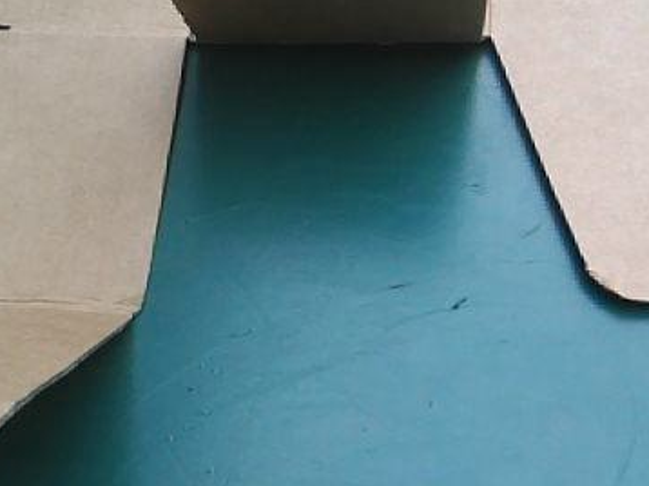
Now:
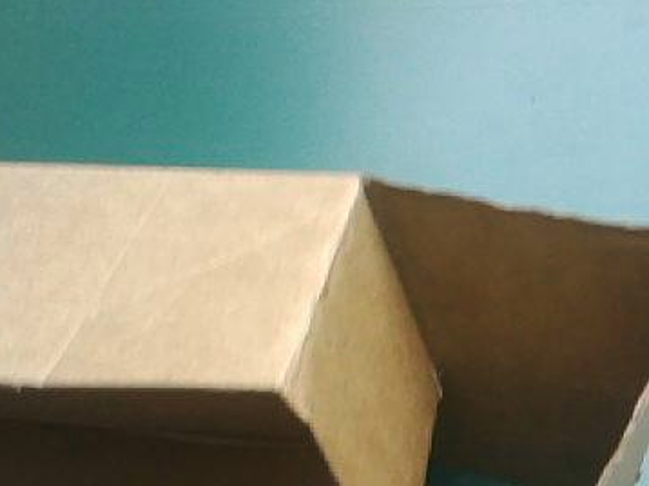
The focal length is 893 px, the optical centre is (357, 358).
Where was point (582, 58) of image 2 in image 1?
out of view
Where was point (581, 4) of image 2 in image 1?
out of view
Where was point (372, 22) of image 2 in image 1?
out of view
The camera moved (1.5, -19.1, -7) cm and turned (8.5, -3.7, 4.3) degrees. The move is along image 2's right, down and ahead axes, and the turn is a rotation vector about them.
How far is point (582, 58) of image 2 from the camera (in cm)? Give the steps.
Same point in image 1: out of view, so can't triangulate
Estimated depth ~ 55.7 cm
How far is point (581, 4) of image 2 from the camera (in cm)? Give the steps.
Same point in image 1: out of view, so can't triangulate
Estimated depth ~ 58.3 cm
